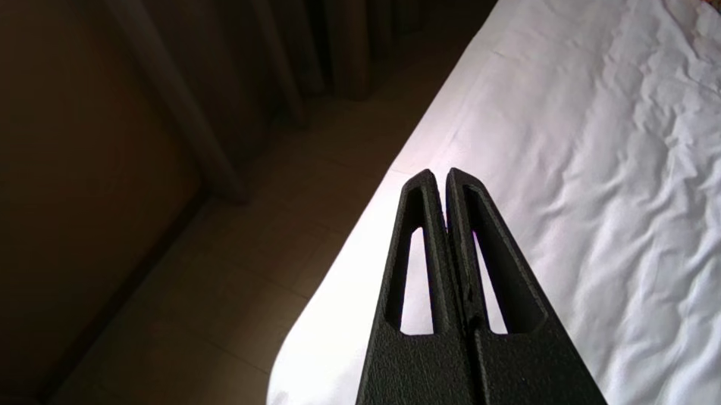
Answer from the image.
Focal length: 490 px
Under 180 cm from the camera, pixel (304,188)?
yep
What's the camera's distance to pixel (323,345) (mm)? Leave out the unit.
580
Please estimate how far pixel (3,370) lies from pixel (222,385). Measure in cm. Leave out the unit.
43.3
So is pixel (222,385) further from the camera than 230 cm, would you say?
nope
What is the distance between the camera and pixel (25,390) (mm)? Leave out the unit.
1102
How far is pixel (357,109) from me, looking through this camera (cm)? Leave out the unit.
160.0
